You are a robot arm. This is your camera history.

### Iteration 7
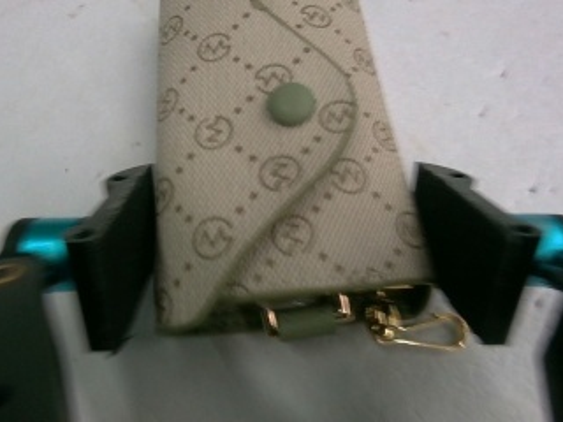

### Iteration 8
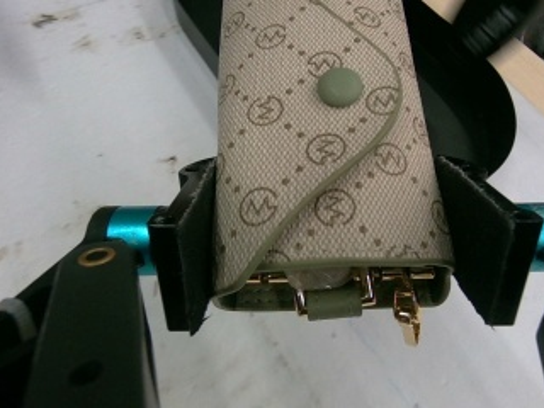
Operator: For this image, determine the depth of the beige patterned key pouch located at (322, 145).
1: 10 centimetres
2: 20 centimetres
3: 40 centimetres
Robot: 1
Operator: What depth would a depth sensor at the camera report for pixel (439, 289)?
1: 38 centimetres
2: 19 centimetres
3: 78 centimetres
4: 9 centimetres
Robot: 4
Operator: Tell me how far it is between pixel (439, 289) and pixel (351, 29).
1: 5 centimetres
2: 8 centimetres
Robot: 2
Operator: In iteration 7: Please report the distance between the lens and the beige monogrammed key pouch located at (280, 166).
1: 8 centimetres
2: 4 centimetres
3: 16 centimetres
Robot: 1
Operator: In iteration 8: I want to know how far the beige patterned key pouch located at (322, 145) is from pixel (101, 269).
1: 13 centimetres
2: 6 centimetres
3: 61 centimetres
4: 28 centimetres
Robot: 2
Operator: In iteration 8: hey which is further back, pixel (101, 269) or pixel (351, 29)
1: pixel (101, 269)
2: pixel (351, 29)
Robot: 2
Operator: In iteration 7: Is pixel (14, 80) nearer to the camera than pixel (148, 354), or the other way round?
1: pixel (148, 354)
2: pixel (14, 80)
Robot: 1
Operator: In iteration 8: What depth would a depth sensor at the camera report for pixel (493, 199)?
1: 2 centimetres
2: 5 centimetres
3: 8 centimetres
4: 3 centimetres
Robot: 3
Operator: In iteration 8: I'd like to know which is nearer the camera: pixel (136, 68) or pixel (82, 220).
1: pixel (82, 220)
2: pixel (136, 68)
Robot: 1
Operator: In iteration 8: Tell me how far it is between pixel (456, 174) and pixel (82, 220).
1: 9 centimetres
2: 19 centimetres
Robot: 2
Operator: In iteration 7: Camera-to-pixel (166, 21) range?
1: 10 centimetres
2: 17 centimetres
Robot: 1
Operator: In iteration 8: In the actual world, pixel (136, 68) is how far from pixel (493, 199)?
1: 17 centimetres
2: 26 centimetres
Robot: 2
